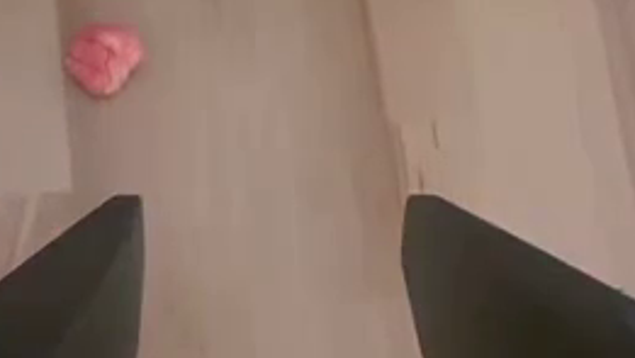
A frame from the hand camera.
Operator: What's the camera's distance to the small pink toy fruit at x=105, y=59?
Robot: approx. 0.310 m
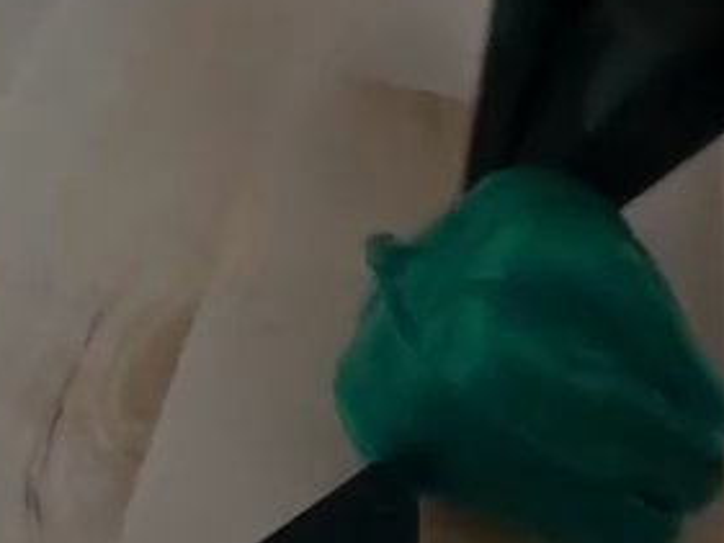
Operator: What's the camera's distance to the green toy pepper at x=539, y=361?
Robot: approx. 0.098 m
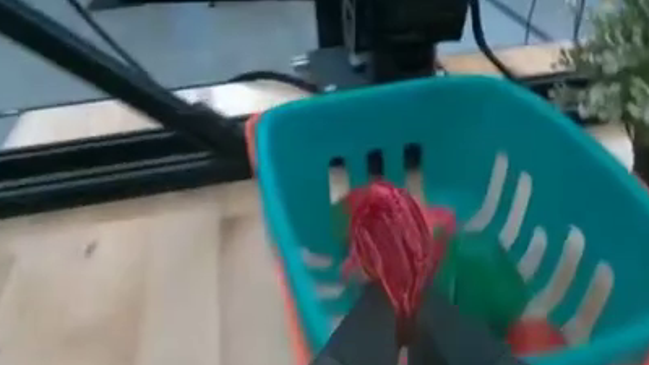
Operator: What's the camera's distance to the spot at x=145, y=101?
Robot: approx. 0.384 m
